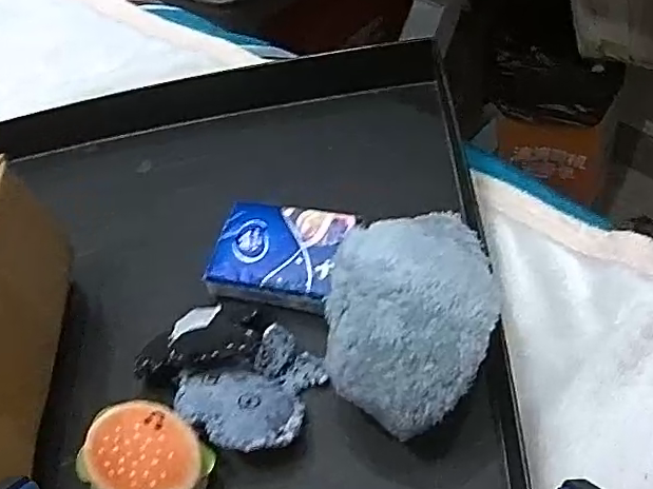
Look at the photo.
Input: Do you know how wide the fluffy grey-blue plush @ (417, 299) is (centimetres)? A rough figure will do. Tell me briefly.
Output: Maybe 6 centimetres.
Input: Compare the blue tissue pack @ (270, 252) with the fluffy grey-blue plush @ (417, 299): which one is closer to the camera? Tell me briefly.
Output: That would be the fluffy grey-blue plush.
